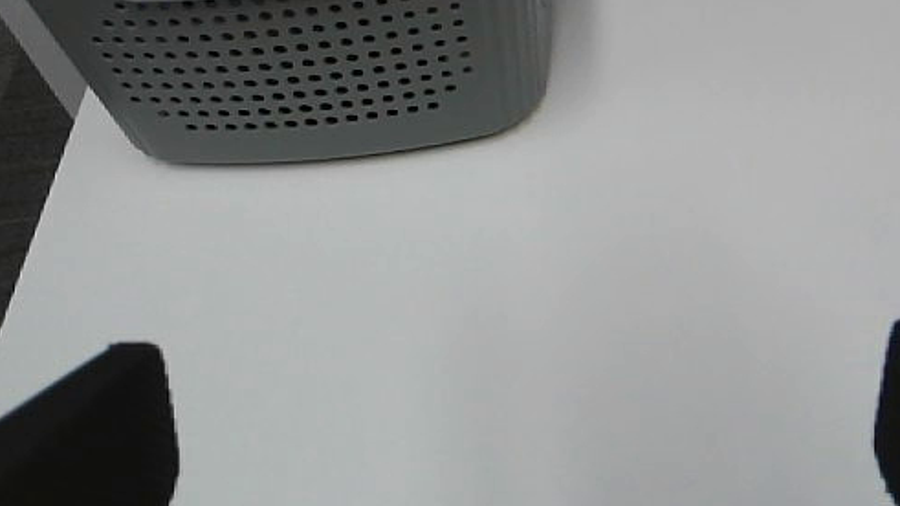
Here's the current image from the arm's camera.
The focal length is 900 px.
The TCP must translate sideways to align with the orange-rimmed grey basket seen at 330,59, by 8.3 cm to the left.
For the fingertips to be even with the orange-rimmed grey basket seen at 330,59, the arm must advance 31.0 cm.
